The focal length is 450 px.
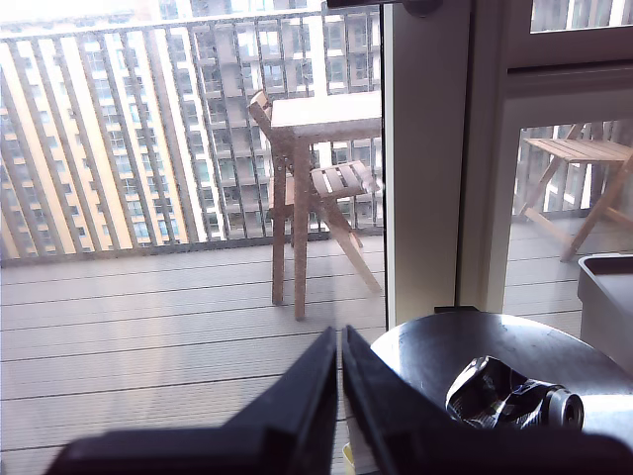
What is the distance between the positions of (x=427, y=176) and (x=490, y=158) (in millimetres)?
91

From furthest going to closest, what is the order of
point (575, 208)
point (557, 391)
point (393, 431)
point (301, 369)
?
1. point (575, 208)
2. point (557, 391)
3. point (301, 369)
4. point (393, 431)

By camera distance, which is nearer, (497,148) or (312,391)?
(312,391)

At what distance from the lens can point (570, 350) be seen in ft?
1.707

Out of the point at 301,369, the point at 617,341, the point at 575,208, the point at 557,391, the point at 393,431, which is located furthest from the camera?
the point at 575,208

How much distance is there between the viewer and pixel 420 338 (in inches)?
22.14

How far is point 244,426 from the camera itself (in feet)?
0.263

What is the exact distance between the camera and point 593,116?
0.660m

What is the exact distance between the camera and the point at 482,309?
2.467 ft

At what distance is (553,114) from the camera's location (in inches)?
25.83

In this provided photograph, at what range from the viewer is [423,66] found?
23.39 inches

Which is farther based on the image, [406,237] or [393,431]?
[406,237]

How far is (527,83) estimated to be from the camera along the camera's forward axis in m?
0.628

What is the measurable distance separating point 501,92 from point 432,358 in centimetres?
37.0

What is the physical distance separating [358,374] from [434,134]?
22.81 inches

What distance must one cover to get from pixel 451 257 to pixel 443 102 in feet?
0.783

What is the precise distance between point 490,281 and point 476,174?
0.186 meters

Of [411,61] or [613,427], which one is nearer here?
[613,427]

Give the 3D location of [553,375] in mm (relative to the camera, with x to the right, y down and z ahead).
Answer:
(244, 140, 487)

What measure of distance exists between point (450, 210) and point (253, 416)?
631 mm

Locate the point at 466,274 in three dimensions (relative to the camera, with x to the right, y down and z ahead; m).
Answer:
(0.224, 0.045, 0.724)

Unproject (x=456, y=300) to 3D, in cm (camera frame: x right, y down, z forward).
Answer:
(21.4, 8.9, 74.5)

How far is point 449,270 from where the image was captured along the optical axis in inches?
28.30
